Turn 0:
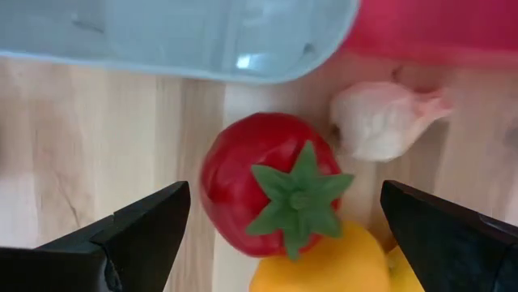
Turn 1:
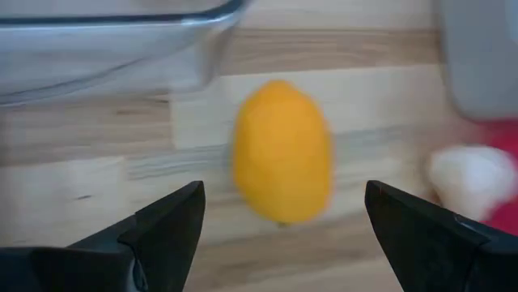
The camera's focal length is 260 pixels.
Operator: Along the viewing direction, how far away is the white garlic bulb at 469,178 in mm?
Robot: 156
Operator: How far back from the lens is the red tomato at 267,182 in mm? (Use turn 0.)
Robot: 101
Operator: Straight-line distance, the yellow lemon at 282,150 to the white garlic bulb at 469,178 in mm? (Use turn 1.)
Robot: 120
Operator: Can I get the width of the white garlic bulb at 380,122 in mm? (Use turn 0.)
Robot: 46
